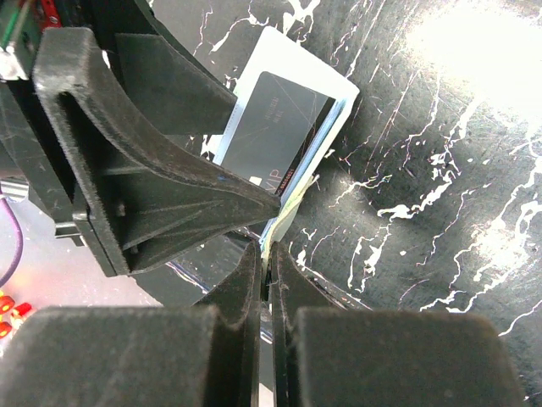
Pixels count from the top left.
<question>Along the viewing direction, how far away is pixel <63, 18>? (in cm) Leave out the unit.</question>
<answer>10.6</answer>
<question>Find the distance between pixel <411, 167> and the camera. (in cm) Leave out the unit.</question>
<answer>21.5</answer>
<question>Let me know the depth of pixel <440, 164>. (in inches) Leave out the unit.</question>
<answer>8.2</answer>
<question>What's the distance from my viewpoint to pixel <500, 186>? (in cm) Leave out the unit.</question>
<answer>19.7</answer>
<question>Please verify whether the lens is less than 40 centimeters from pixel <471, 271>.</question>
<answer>Yes</answer>
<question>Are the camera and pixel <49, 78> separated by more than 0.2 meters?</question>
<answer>No</answer>
